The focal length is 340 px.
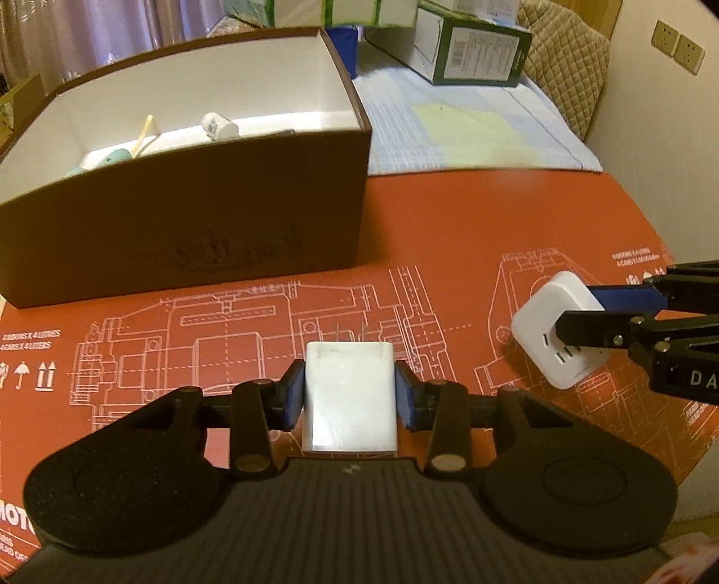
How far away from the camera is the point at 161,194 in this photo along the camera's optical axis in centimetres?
14.8

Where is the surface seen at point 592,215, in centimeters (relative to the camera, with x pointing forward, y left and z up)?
(30.3, -26.9, 8.3)

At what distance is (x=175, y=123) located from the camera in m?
0.318

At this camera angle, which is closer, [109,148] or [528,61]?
[109,148]

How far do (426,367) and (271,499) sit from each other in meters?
0.162

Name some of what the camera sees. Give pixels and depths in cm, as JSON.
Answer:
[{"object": "thin stick", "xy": [144, 130], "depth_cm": 30.5}, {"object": "small white cylinder", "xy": [218, 126], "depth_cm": 29.6}, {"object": "white flat charger", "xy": [349, 395], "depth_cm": 12.7}, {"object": "orange printed board", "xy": [449, 234], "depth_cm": 26.7}, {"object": "brown open box", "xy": [189, 215], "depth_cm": 16.6}]

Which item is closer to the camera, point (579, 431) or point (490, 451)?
point (579, 431)

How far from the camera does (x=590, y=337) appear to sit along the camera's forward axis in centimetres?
13.3

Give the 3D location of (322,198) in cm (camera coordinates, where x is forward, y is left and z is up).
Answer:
(17.8, 1.7, 4.9)

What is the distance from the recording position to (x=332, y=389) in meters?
0.128

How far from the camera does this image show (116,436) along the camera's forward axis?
0.059 metres

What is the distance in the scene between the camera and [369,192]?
28.9cm

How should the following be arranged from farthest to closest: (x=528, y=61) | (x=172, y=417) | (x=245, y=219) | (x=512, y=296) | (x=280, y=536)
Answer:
(x=528, y=61)
(x=512, y=296)
(x=245, y=219)
(x=172, y=417)
(x=280, y=536)

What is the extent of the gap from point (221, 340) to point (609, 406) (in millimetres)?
279

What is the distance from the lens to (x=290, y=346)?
20.4cm

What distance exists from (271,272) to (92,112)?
0.321 meters

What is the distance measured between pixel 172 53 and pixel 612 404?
20.00 inches

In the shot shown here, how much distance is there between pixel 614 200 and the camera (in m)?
0.325
